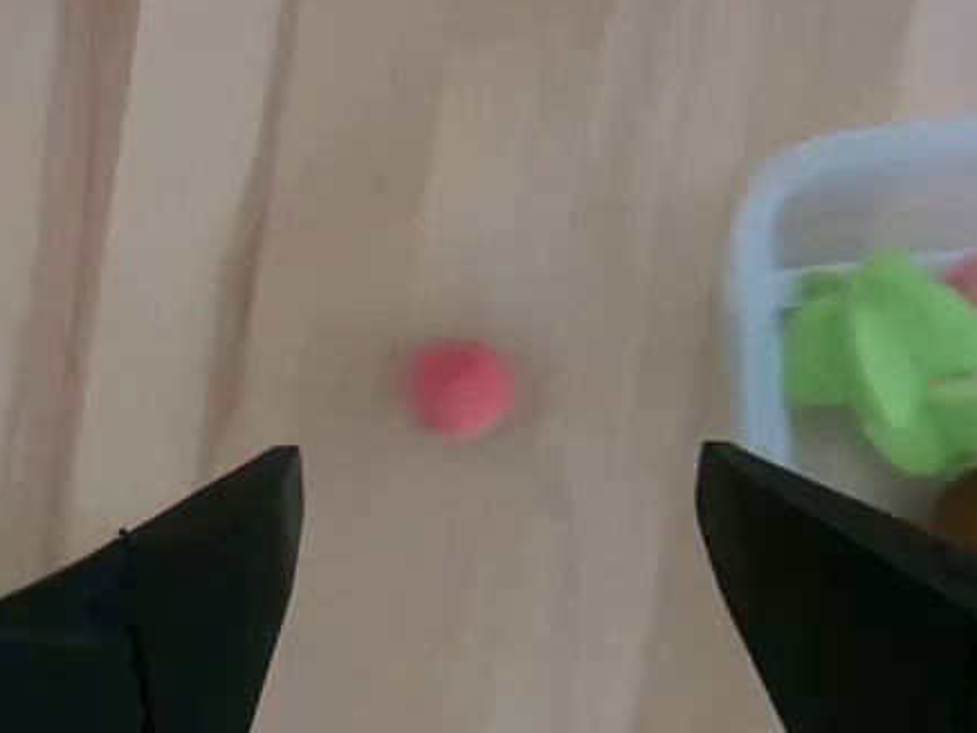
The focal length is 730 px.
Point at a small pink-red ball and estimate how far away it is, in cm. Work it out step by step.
Pixel: (457, 387)
Edge pixels: (405, 390), (519, 390)
Size in the image = 519 − 405 = 114 px
Real size ≈ 3.4 cm
Depth = focal length × real size ÷ size in the image = 730 × 3.4 ÷ 114 = 21.8 cm
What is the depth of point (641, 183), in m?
0.23
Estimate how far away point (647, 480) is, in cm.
22.9
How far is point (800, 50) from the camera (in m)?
0.22
